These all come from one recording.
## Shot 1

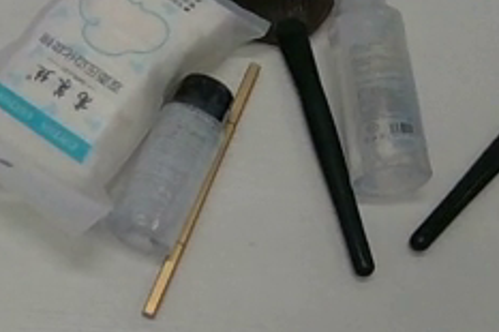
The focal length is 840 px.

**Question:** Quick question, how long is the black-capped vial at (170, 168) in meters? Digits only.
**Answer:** 0.094

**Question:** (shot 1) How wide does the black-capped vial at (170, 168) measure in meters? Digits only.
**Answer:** 0.033

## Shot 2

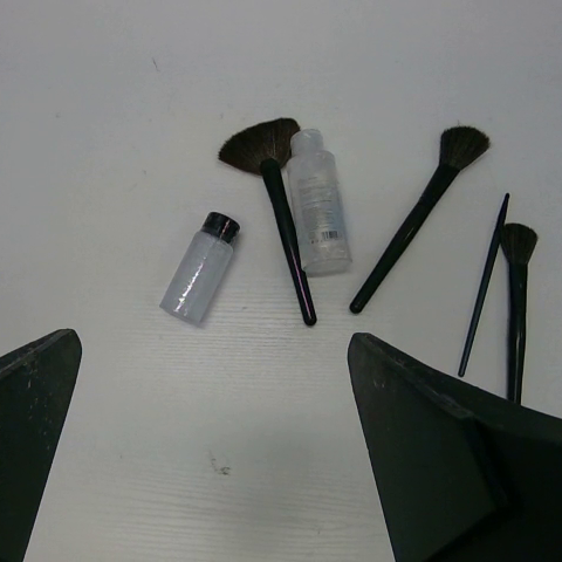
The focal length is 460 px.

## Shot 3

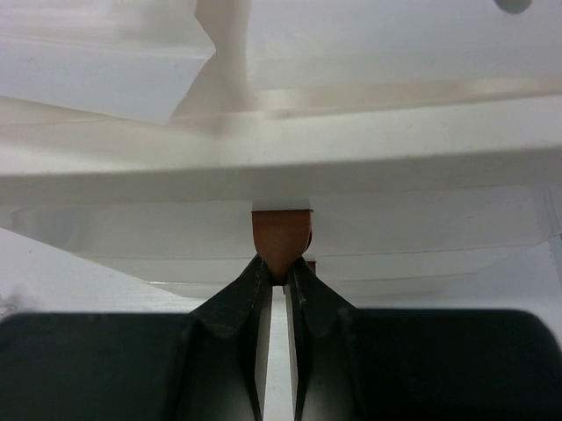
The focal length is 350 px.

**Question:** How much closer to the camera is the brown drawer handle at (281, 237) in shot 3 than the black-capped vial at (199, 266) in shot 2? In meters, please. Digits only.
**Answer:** 0.246

